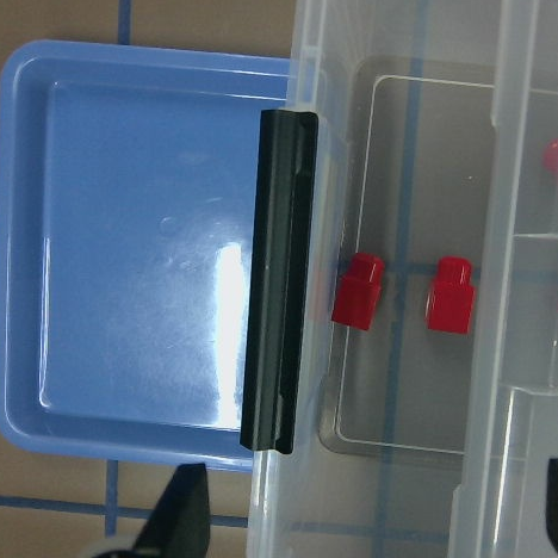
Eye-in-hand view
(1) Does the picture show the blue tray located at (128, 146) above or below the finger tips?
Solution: above
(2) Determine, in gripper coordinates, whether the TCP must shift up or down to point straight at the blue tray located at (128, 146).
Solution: up
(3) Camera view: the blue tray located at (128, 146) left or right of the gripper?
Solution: left
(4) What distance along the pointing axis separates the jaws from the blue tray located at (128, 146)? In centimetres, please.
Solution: ~30.6 centimetres
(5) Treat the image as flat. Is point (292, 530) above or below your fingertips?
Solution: below
